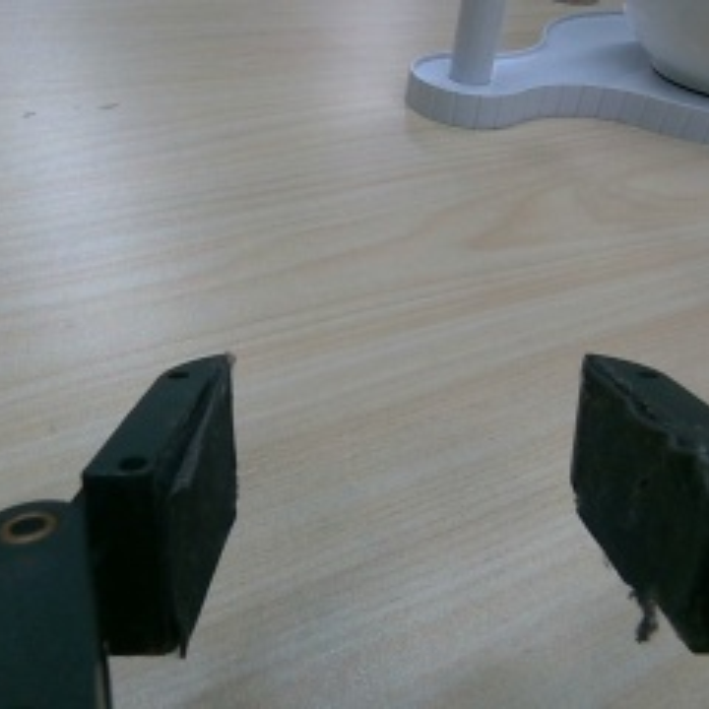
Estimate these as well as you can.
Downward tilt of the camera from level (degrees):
43
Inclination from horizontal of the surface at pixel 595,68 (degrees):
1
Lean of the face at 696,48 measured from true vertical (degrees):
29
